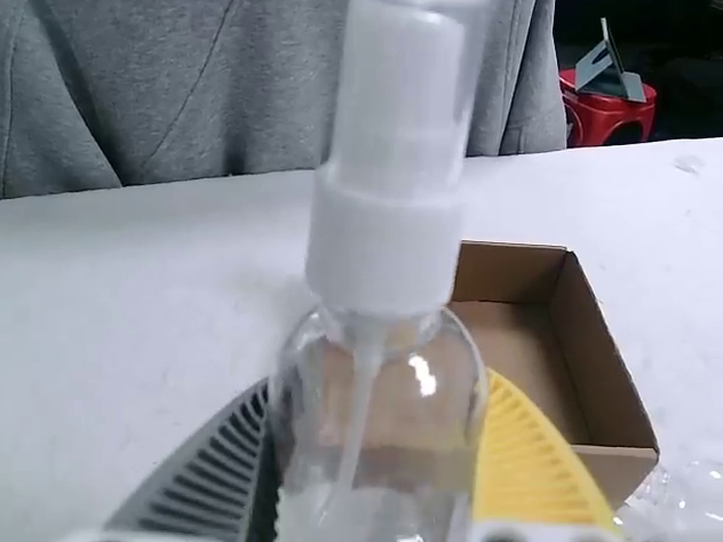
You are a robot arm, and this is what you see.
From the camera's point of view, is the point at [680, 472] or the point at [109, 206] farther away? point at [109, 206]
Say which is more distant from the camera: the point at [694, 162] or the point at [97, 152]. point at [694, 162]
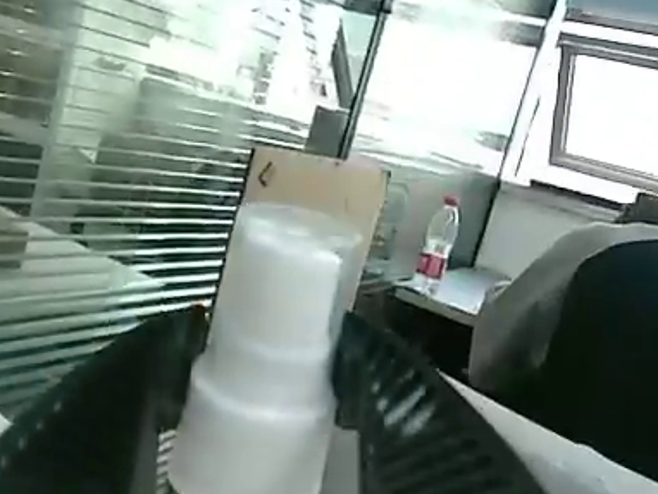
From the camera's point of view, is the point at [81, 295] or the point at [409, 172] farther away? point at [409, 172]
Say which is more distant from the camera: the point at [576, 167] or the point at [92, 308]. point at [576, 167]
